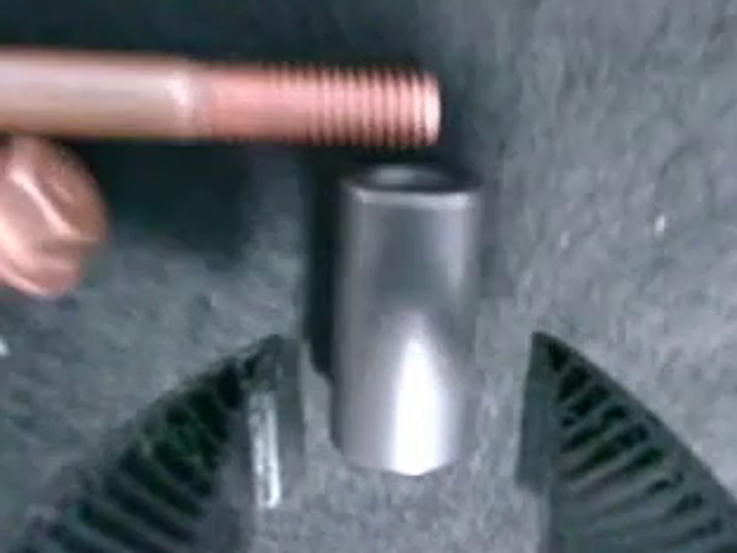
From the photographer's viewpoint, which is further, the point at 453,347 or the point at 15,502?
the point at 15,502

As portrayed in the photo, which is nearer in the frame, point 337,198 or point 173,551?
point 173,551

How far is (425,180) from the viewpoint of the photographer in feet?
0.42

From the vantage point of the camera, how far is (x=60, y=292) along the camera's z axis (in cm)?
14.4

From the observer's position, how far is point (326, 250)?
14.0 centimetres

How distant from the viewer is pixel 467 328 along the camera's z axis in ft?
0.43

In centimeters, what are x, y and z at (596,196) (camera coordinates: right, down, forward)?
(2.9, -1.0, 13.5)

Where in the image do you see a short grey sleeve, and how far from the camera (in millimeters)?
(403,276), 124 millimeters

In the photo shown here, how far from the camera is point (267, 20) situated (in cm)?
13.0

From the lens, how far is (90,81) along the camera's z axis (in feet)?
0.41

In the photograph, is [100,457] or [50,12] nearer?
[100,457]

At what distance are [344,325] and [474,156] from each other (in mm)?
27

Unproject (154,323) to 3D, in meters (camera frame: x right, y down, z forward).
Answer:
(-0.029, 0.006, 0.145)

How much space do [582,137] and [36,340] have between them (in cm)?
7.8

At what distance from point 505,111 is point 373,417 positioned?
41 mm

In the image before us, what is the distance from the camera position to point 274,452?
0.407ft

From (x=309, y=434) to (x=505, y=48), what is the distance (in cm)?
5.9

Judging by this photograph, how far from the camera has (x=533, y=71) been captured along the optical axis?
0.426ft
